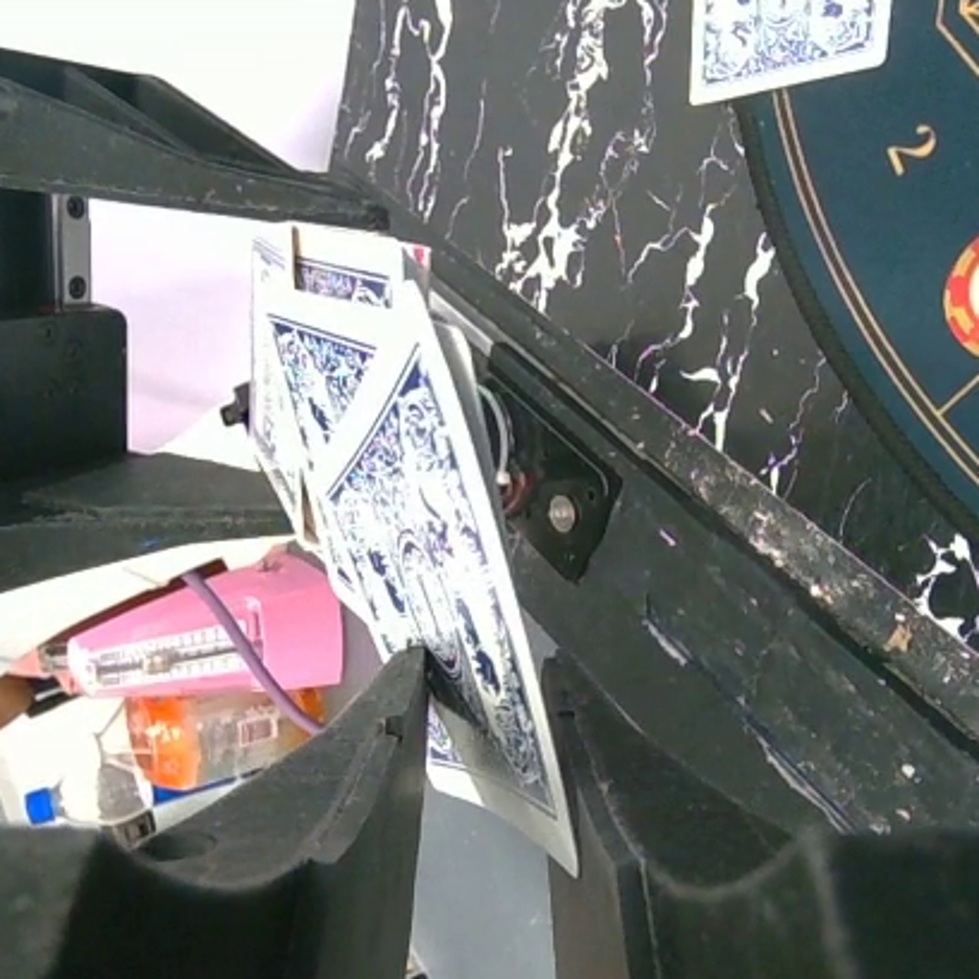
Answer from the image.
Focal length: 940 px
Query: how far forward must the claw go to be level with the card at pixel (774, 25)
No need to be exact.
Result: approximately 30 cm
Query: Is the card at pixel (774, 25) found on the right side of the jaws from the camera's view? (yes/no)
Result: yes
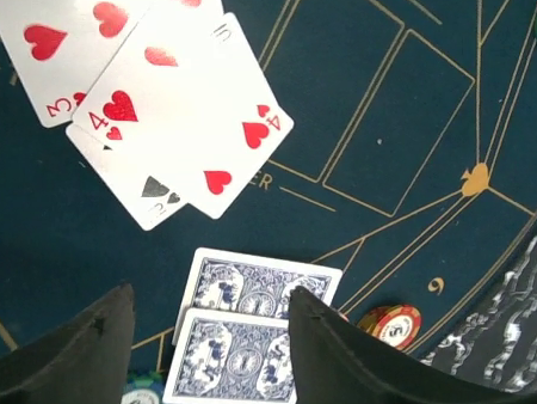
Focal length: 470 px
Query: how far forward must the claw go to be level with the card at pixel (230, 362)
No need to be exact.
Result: approximately 4 cm
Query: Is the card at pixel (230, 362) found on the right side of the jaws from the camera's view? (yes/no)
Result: yes
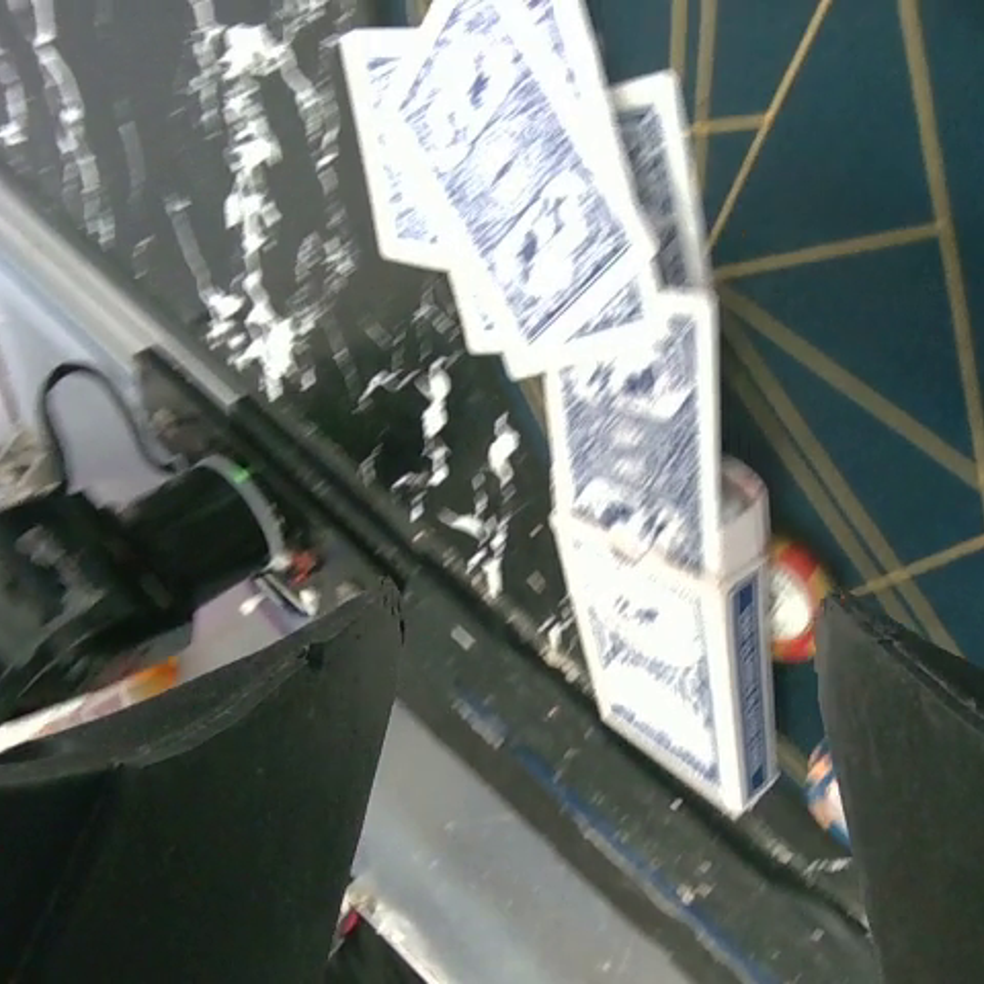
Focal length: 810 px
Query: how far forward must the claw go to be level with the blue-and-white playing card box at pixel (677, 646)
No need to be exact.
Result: approximately 4 cm
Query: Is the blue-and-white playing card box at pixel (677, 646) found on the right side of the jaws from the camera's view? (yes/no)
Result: yes
